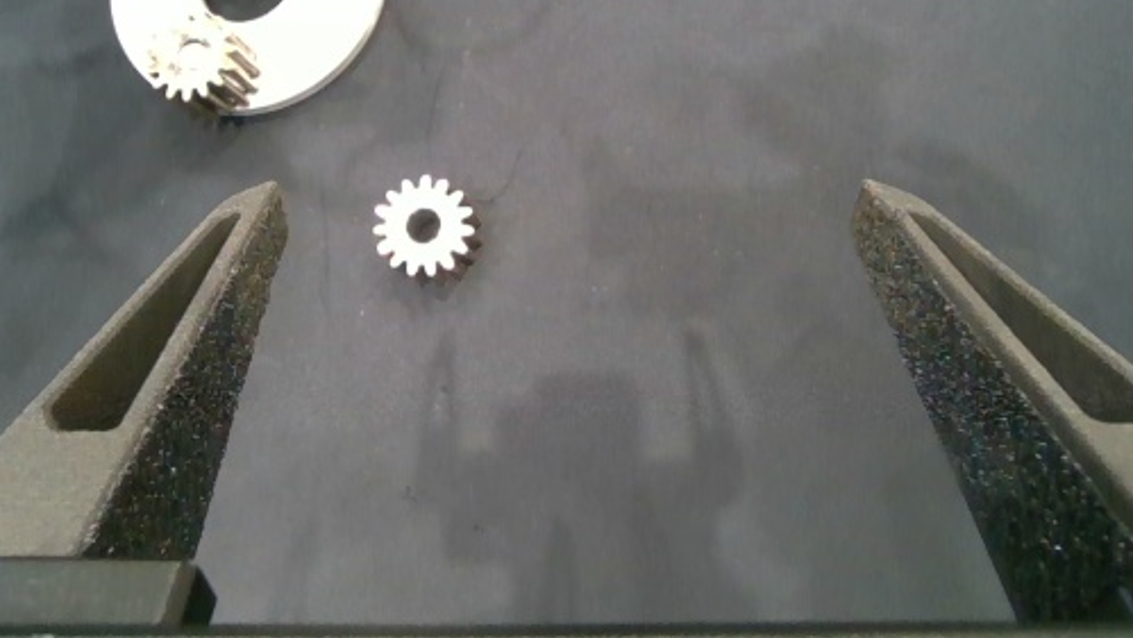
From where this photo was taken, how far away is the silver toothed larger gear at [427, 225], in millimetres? 314 millimetres
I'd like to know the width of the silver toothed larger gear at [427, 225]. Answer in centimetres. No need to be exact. 4 centimetres
